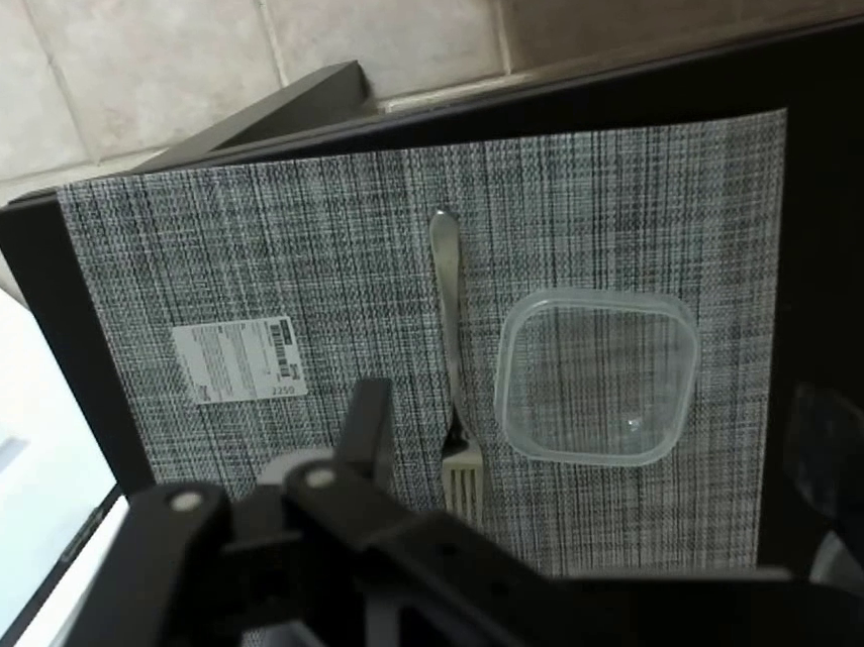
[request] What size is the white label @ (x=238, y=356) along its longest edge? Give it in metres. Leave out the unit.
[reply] 0.061
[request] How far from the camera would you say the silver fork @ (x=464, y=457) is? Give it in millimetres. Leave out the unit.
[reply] 391
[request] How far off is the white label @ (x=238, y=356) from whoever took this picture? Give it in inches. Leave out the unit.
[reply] 14.7
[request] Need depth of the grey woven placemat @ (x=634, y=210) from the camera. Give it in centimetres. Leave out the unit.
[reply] 33.2
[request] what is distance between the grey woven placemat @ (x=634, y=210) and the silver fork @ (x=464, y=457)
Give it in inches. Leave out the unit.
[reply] 6.1
